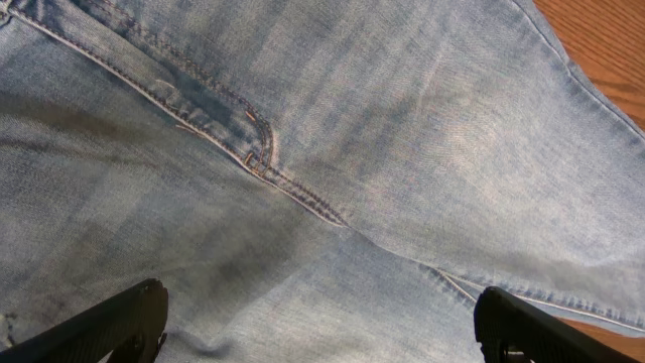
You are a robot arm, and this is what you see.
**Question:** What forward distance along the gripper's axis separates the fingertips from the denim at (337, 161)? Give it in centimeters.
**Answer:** Approximately 14.1 cm.

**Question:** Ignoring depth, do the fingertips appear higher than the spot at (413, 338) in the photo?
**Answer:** Yes.

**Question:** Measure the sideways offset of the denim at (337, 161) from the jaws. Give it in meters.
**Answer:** 0.010 m to the right.

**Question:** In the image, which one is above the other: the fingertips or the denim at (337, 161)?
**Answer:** The denim at (337, 161).

